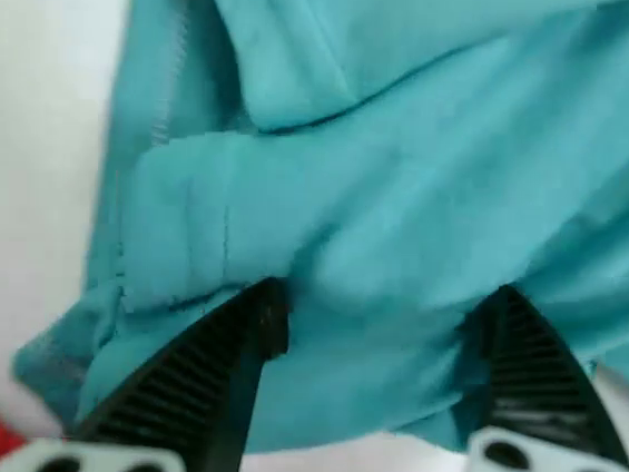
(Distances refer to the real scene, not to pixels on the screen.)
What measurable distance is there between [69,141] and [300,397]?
0.299 ft

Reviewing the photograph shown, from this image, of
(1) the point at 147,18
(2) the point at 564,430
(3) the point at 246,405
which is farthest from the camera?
(1) the point at 147,18

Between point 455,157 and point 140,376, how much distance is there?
0.085 meters

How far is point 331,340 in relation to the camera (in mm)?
130

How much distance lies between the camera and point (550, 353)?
9.9 centimetres

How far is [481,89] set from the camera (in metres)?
0.120

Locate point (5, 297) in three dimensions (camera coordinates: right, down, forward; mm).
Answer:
(-85, 17, 139)

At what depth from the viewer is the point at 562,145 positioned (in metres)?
0.118

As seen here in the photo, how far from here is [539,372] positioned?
9.4 cm

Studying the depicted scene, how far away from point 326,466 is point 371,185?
0.251 feet

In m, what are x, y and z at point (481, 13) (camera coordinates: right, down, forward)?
(0.038, -0.051, 0.114)

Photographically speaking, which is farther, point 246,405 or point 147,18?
point 147,18

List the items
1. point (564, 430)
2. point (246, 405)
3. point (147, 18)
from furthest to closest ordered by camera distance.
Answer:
point (147, 18), point (246, 405), point (564, 430)

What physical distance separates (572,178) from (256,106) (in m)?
0.077

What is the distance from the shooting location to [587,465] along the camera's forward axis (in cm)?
7.2

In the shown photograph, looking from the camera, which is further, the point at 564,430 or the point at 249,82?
the point at 249,82

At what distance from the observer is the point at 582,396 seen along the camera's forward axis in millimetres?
87

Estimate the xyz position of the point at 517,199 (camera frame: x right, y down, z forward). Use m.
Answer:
(0.048, -0.009, 0.119)

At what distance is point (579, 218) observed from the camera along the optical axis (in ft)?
0.399

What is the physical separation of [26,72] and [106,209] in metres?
0.042

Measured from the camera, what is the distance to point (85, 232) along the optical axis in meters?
0.136

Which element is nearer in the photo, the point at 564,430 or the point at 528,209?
the point at 564,430

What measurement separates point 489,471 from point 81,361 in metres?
0.115
